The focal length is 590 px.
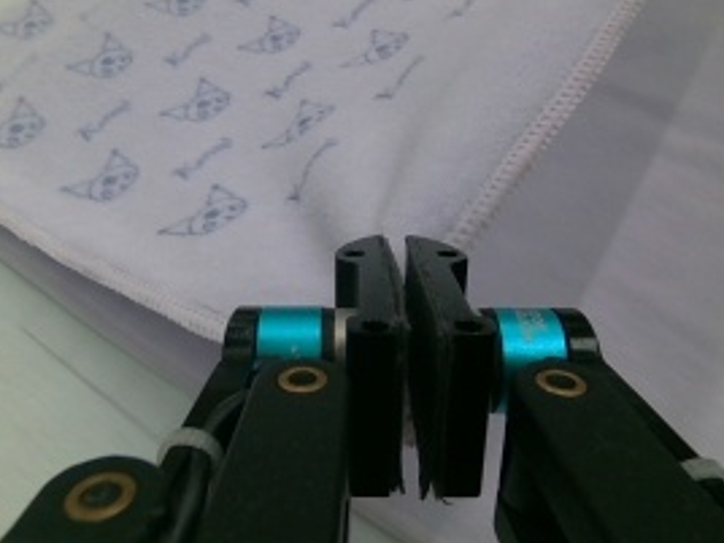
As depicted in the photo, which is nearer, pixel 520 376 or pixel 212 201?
pixel 520 376

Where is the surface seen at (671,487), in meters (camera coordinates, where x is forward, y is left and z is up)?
(0.057, -0.029, -0.020)

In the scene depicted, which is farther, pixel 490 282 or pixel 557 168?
pixel 557 168

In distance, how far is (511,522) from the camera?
0.247 feet

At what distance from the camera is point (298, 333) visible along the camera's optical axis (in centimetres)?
8.7

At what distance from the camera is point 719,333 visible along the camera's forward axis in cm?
19.4

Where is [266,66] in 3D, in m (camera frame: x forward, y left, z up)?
(0.266, 0.044, 0.095)

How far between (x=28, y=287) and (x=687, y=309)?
22.9 cm

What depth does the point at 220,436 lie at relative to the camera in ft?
0.233

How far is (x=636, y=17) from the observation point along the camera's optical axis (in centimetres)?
29.8

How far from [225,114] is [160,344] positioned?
10.7 centimetres

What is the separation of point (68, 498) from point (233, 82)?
9.18 inches

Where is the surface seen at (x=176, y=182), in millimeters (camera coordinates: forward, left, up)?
(223, 71, 35)

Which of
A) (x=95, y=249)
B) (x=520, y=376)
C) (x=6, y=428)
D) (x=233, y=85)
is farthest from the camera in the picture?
(x=233, y=85)

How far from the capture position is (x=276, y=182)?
21.7 cm

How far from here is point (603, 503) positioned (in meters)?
0.055

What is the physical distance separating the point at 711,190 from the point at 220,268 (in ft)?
0.617

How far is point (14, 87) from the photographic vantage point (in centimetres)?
26.4

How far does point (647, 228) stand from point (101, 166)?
212 millimetres

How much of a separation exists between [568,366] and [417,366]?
2.4 centimetres

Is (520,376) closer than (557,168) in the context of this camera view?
Yes

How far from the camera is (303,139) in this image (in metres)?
0.230

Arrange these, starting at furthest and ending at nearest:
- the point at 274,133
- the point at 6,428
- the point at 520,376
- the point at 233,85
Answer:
the point at 233,85
the point at 274,133
the point at 6,428
the point at 520,376
